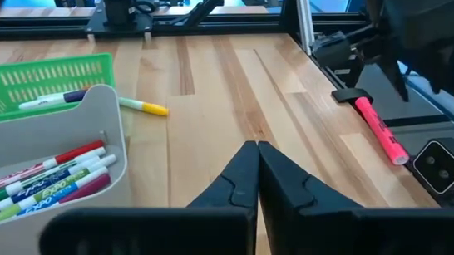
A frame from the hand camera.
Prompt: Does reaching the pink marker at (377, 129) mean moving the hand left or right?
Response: right

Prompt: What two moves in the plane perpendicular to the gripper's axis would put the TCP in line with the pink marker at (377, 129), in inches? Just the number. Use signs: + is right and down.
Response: [7.2, 3.8]

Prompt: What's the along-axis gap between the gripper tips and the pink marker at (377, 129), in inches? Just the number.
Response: 9.2

